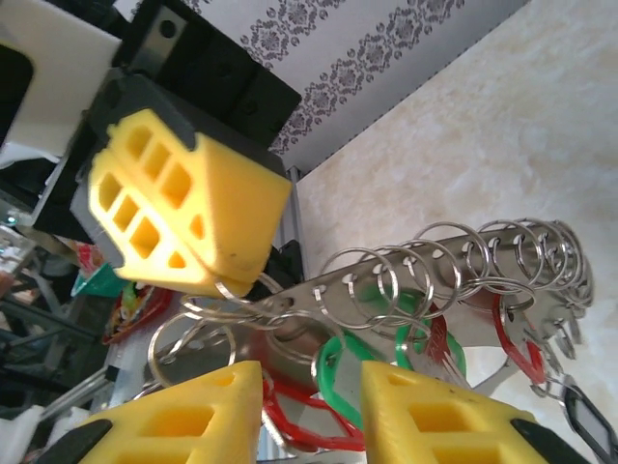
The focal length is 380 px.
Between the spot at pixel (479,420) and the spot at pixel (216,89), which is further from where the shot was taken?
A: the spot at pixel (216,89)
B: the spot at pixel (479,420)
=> A
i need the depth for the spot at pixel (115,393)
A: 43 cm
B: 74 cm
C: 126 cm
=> B
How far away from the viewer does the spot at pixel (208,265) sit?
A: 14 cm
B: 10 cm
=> B
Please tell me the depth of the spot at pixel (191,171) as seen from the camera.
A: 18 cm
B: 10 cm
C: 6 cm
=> B
